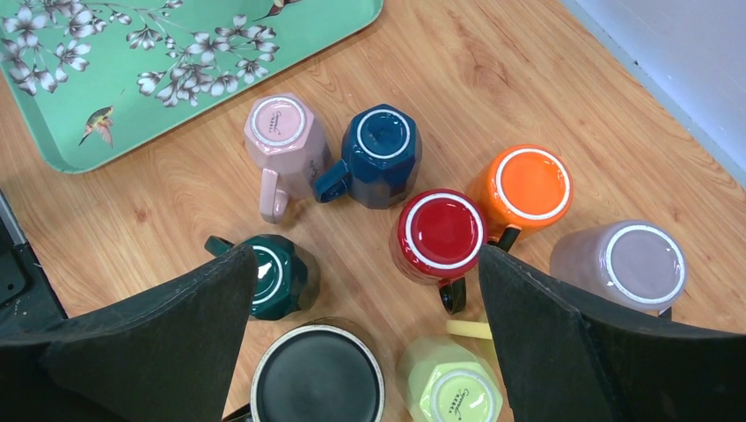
The Euclidean distance from the gripper fingertips to the red mug near <439, 233> is 20 cm.
In the photo, the pink mug near <283, 131> is found to the left of the gripper.
Along the camera's viewing axis, the pink mug near <283, 131> is 33 cm out.
